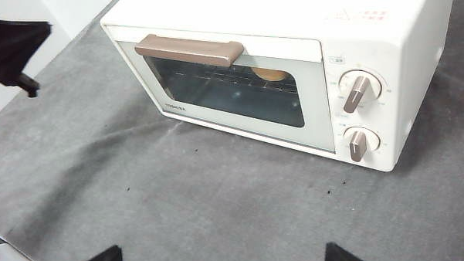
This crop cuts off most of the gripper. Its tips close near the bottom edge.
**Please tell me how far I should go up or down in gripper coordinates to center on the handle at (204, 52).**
0.057 meters up

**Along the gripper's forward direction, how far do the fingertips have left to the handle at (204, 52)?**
About 0.270 meters

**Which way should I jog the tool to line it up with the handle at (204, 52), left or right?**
Left

